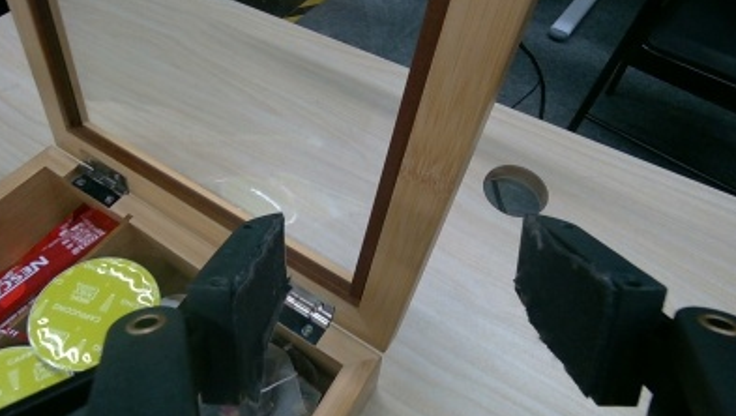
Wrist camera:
Farther one, the spot at pixel (530, 280) or the spot at pixel (632, 30)?
The spot at pixel (632, 30).
what depth is the spot at pixel (45, 139) at
No need to be exact.
About 0.34 metres.
Which is closer to where the photo was taken from, the spot at pixel (6, 128) or the spot at pixel (572, 252)?
The spot at pixel (572, 252).
